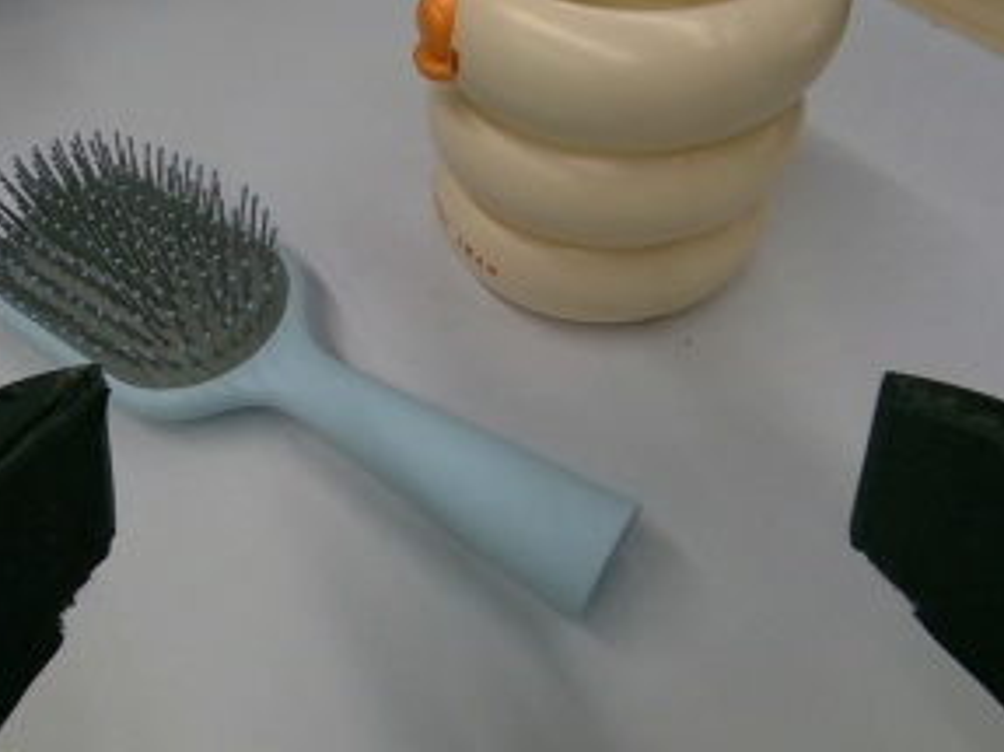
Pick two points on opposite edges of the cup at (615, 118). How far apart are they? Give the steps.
Physical span: about 9.5 cm
Endpoints: (432, 118), (802, 118)
Span in pixels = 802 - 432 = 370 px
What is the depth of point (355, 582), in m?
0.19
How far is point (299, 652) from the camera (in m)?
0.18
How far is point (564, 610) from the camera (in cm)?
17.1
